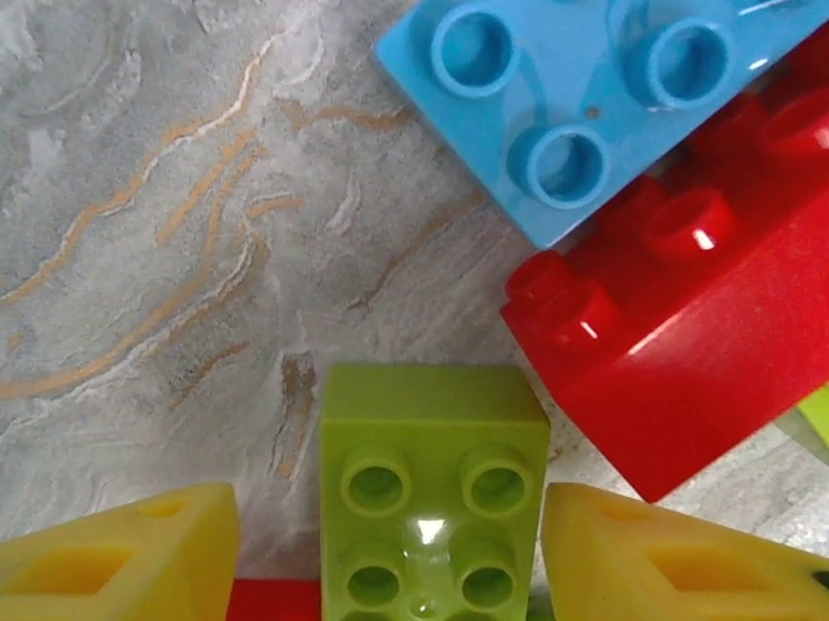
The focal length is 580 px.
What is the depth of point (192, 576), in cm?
7.4
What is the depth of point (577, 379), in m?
0.064
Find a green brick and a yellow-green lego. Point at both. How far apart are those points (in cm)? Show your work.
Green brick: at (435, 450), depth ~ 7.8 cm
Yellow-green lego: at (825, 407), depth ~ 7.8 cm
Offset in the image plane ~ 5.3 cm
Depth offset = 7.8 - 7.8 = 0.0 cm
Total distance = sqrt(offset in the image plane**2 + depth offset**2) = sqrt(5.3**2 + 0.0**2) = 5.3 cm
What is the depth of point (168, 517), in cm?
7.8
